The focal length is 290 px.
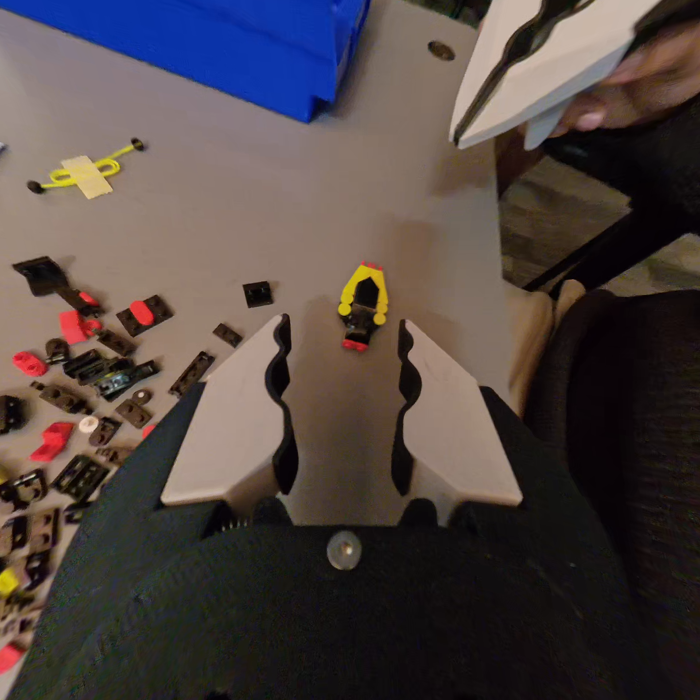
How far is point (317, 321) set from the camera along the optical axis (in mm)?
197

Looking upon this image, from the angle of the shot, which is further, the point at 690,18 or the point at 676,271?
the point at 676,271

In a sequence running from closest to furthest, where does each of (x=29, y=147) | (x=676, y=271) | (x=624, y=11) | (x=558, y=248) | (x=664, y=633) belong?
(x=624, y=11) → (x=664, y=633) → (x=29, y=147) → (x=558, y=248) → (x=676, y=271)

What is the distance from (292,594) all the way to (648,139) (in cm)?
40.0

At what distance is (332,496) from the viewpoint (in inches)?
6.48

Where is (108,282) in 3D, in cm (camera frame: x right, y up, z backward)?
(-14.4, 4.1, -17.6)

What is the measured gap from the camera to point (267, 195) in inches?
8.69

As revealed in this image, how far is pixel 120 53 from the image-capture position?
0.234m

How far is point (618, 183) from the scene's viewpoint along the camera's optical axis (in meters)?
0.314

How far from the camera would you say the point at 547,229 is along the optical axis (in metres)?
1.344

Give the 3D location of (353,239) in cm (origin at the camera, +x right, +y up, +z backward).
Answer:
(0.3, 8.5, -22.6)

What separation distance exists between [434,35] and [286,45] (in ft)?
0.845

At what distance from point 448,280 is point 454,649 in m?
0.224

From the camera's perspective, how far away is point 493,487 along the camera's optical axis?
6.4 centimetres

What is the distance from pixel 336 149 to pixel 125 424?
0.256m

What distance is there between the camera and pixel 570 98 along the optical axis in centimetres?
14.5

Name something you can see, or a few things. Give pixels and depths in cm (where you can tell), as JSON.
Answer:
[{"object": "grey worktop", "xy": [234, 212], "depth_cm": 21.0}, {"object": "blue bin", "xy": [212, 49], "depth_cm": 21.5}, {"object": "yellow string", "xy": [85, 175]}]

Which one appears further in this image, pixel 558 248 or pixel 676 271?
pixel 676 271
